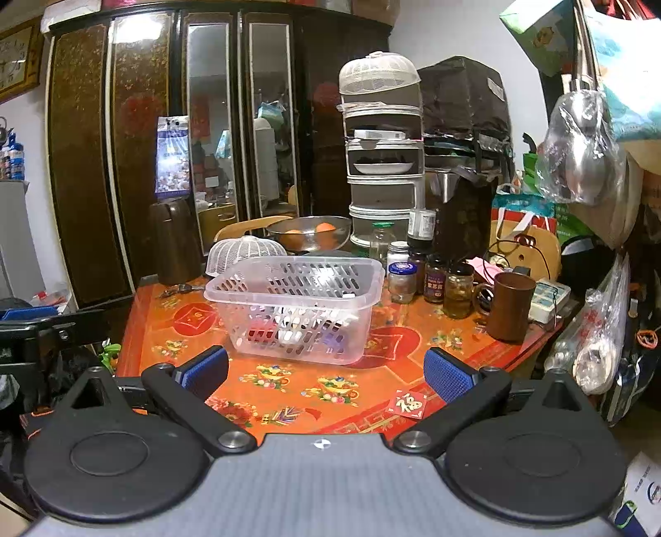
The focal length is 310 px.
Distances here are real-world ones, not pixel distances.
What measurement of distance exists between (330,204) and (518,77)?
1.19m

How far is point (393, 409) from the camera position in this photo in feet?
1.26

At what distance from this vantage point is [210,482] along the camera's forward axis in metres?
0.04

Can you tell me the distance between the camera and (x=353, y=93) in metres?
0.75

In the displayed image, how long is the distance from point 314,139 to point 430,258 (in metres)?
1.11

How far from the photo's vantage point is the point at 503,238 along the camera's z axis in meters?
1.02

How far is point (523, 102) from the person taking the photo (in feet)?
3.30

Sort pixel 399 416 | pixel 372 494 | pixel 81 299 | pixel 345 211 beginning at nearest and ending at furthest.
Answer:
pixel 372 494 < pixel 399 416 < pixel 81 299 < pixel 345 211

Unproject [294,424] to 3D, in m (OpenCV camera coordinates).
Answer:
(-0.043, 0.195, 0.371)

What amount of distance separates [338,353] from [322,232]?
1.911 ft

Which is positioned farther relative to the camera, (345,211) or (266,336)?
(345,211)

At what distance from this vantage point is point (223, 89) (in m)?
1.20

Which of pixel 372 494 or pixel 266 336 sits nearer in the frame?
pixel 372 494

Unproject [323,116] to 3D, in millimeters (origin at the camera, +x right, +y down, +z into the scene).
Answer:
(-20, -837, 1460)

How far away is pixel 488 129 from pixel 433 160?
0.936 ft

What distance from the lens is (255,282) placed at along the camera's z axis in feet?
2.06

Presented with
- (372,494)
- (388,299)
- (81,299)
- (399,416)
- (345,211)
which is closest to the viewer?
(372,494)

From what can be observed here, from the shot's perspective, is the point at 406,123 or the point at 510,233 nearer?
the point at 406,123

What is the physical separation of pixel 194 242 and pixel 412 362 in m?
0.75

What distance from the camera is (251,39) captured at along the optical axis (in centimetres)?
114.9

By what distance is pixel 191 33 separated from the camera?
39.56 inches

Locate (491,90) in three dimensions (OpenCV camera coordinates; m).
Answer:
(0.689, -0.778, 0.979)

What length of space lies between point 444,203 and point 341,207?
104.2cm
